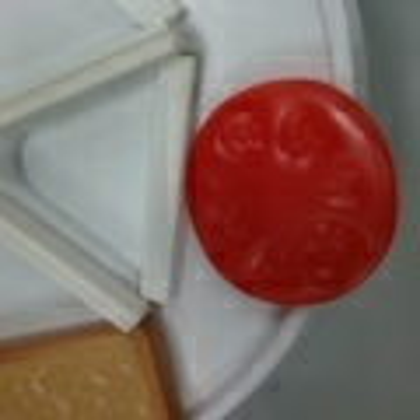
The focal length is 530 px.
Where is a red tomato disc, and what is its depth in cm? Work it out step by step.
Position in the image: (292, 187)
Endpoints: (292, 82), (292, 306)
Apparent size = 306 − 82 = 224 px
Real size ≈ 6.7 cm
Depth = focal length × real size ÷ apparent size = 530 × 6.7 ÷ 224 = 15.9 cm
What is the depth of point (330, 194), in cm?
15.2
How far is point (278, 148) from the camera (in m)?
0.154
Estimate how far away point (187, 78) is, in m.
0.154
